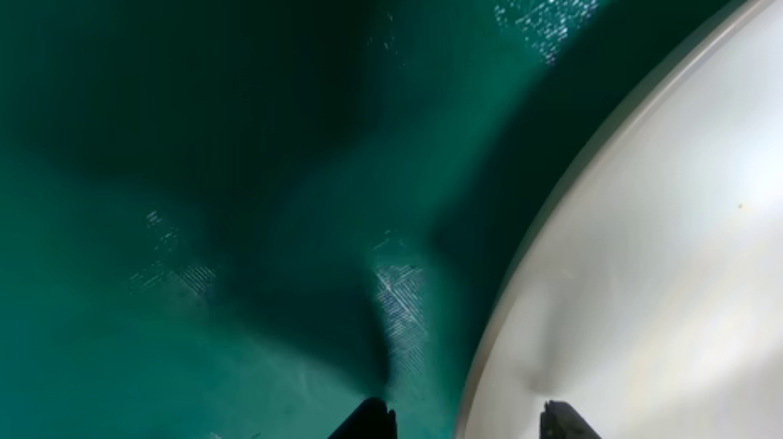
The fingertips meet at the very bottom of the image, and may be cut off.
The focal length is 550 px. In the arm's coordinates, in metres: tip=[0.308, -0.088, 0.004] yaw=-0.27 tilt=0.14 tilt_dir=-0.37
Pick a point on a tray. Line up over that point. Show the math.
Tray: at (650, 291)
Going straight down, the gripper lands at: (461, 419)
Error right in the image ≈ 0.032 m
Error up in the image ≈ 0.023 m
Image right, in the arm's axes = (cos(yaw), sin(yaw)) = (cos(-0.27), sin(-0.27)) = (0.964, -0.267)
Image up, in the arm's axes = (-sin(yaw), cos(yaw)) = (0.267, 0.964)
Move = error right × image right + error up × image up = 0.032 × (0.964, -0.267) + 0.023 × (0.267, 0.964) = (0.037, 0.014) m
New position = tip + move = (0.308, -0.088) + (0.037, 0.014) = (0.345, -0.074) m
Distance to move = √(0.037² + 0.014²) = 0.040 m
Lined up already (within 0.02 m)? 0.040 ≥ 0.02, so no
